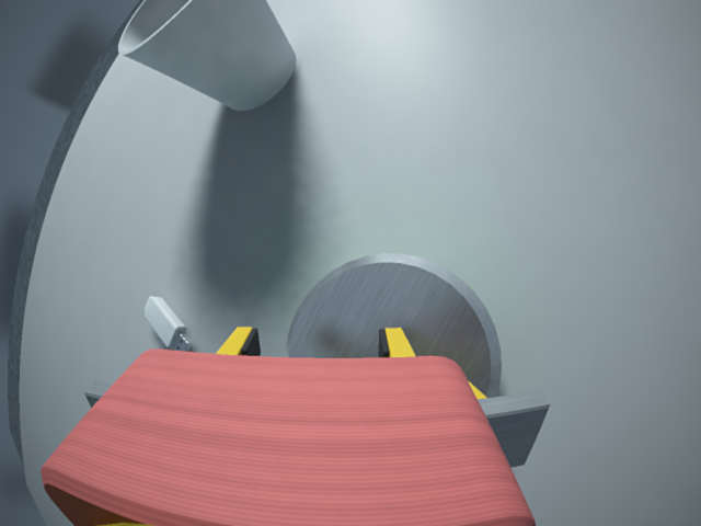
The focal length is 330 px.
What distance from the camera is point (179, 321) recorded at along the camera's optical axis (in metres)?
0.195

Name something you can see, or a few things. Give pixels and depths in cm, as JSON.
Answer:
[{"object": "can", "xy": [404, 304], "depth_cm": 11.4}, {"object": "cup", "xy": [213, 47], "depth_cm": 13.9}, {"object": "USB stick", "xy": [167, 324], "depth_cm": 19.1}]

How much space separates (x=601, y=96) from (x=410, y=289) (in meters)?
0.149

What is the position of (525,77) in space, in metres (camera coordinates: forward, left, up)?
(0.142, -0.094, 0.100)

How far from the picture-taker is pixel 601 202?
0.122 m

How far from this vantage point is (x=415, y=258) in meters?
0.119

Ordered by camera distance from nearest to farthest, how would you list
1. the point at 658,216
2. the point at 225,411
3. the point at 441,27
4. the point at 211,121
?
the point at 225,411, the point at 658,216, the point at 441,27, the point at 211,121

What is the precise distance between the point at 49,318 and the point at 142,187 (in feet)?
0.851

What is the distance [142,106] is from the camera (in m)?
0.274

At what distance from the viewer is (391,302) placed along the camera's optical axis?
0.116 metres

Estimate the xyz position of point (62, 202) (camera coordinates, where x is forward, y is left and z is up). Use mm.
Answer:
(329, 394, 83)

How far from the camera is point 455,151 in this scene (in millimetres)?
151

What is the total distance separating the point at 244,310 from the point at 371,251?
0.081 metres

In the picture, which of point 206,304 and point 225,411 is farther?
point 206,304

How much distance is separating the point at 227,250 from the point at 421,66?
159 millimetres

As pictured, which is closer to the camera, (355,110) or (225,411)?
(225,411)

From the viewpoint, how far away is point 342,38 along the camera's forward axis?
19.0 centimetres

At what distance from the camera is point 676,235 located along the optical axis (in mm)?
104
